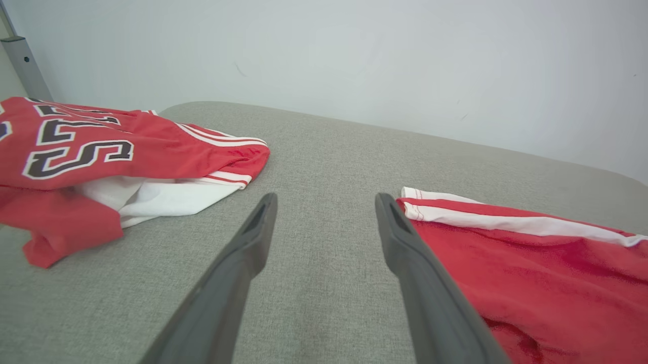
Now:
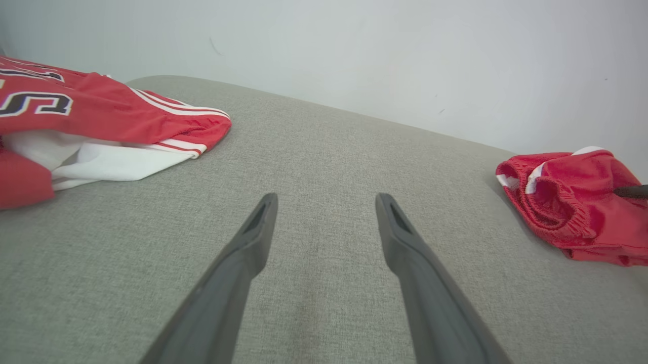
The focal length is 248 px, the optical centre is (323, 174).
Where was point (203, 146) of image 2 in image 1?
[249, 177]
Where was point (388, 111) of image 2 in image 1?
[409, 120]
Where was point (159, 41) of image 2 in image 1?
[186, 67]
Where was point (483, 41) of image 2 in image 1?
[504, 47]
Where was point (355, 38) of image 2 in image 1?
[374, 52]
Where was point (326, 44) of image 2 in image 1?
[346, 60]
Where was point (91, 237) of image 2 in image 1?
[161, 273]
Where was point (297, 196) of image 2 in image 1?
[340, 222]
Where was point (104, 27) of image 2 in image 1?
[134, 57]
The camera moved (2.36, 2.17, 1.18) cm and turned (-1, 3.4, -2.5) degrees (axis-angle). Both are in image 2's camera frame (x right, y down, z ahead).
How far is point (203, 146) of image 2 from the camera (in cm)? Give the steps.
Match in image 1: (249, 177)
Lens distortion: small
With the camera's turn undone = (249, 177) rotated by (1, -3.4, 2.5) degrees = (233, 169)
Disparity in x = 233 - 203 = 30 px
Pixels from centre = 233 - 323 = -90 px
Depth = (focal length * move right - pixels from centre * move ahead) / disparity = (248 * 2.36 - (-90) * 1.18) / 30 = (585.28 - (-106.2)) / 30 = 691.48 / 30 = 23.0 cm
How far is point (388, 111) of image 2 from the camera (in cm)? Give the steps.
Match in image 1: (409, 120)
Lens distortion: small
With the camera's turn undone = (409, 120) rotated by (1, -3.4, 2.5) degrees = (395, 120)
Disparity in y = 120 - 111 = 9 px, too small to triangulate
Depth: about 63.0 cm
